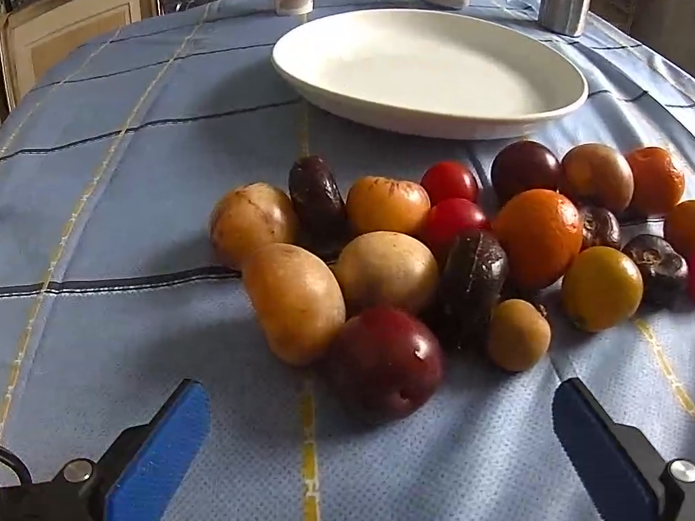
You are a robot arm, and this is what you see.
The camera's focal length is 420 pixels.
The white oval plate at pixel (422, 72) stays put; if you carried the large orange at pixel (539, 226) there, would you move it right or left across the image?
left
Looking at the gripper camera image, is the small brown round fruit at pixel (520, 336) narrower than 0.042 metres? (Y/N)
Y
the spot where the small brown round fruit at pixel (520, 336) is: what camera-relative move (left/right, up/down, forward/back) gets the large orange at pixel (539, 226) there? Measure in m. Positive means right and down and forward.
(-0.014, +0.042, -0.015)
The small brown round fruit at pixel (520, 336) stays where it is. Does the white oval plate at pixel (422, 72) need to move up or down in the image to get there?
down
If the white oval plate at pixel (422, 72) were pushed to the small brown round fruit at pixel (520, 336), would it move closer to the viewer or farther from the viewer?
closer
